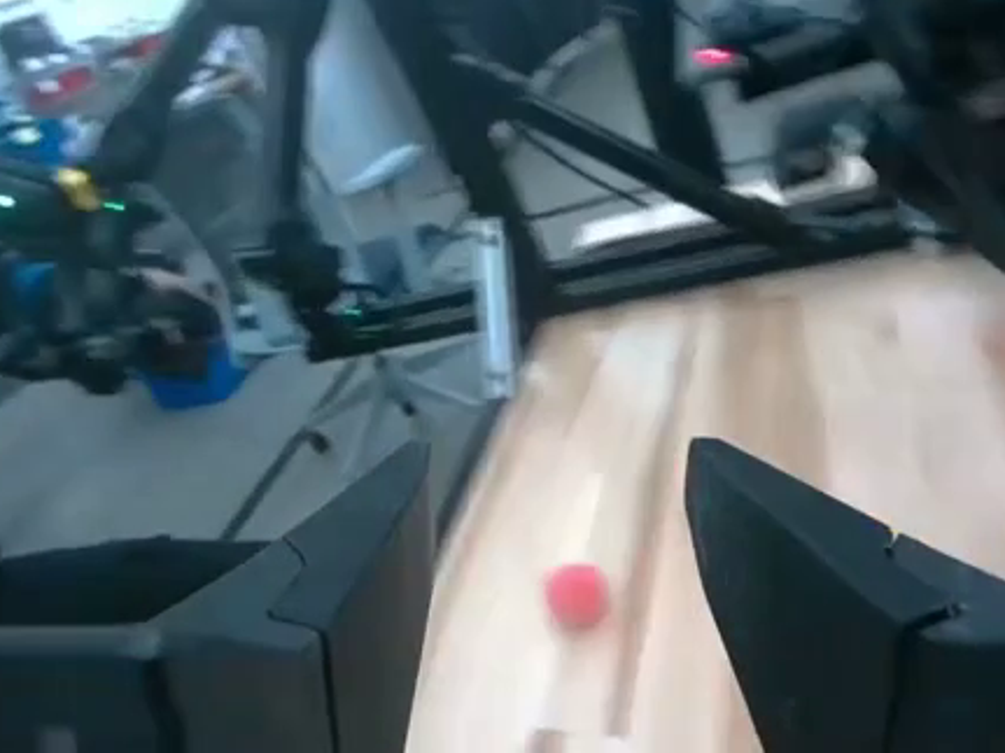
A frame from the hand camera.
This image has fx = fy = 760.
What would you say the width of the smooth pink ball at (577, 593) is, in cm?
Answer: 3.2 cm.
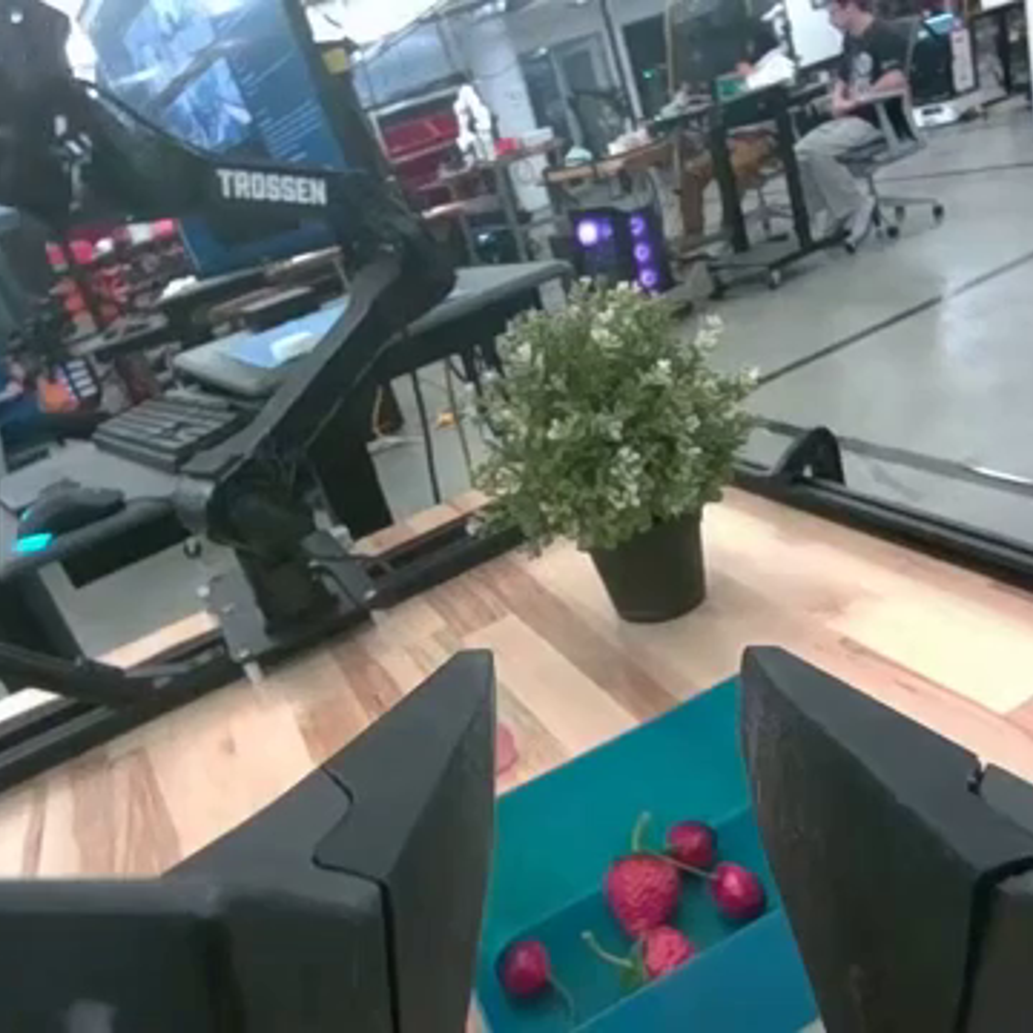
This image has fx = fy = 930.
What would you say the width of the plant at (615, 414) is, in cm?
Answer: 15.9 cm.
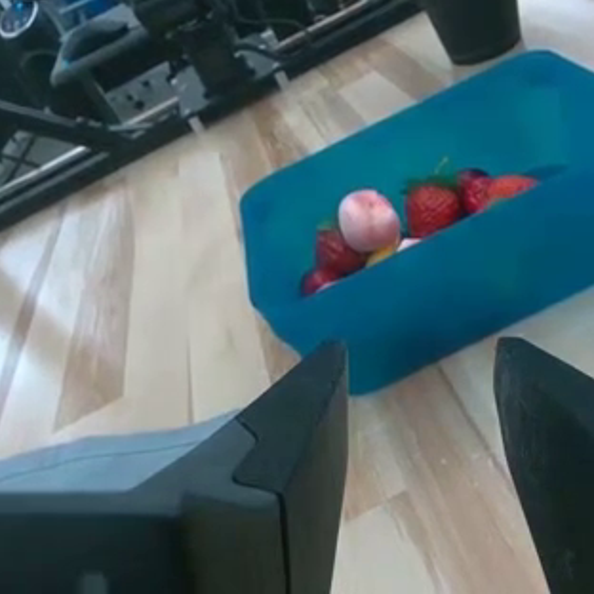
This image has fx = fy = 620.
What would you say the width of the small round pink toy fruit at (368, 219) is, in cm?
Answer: 3.1 cm.
